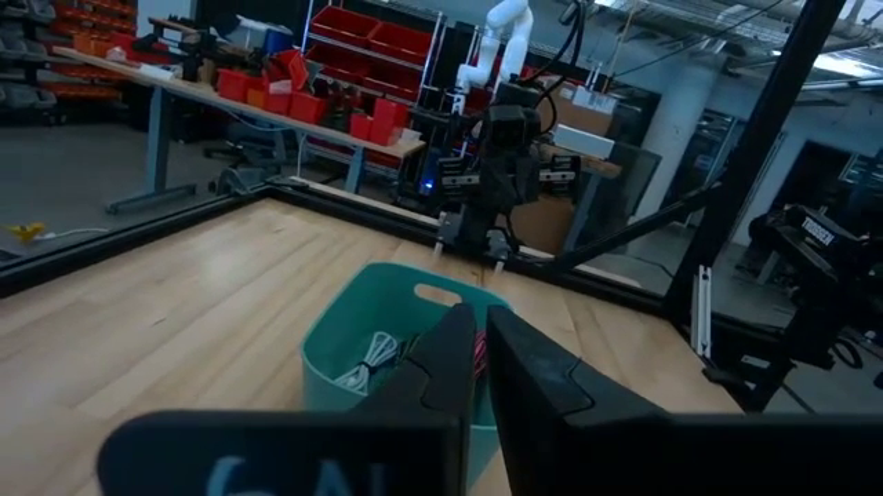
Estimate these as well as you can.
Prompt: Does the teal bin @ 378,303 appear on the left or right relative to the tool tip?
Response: left

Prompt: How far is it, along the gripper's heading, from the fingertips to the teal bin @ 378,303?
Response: 29.3 cm

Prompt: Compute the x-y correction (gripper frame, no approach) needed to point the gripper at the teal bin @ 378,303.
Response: 7.5 cm left and 13.9 cm down

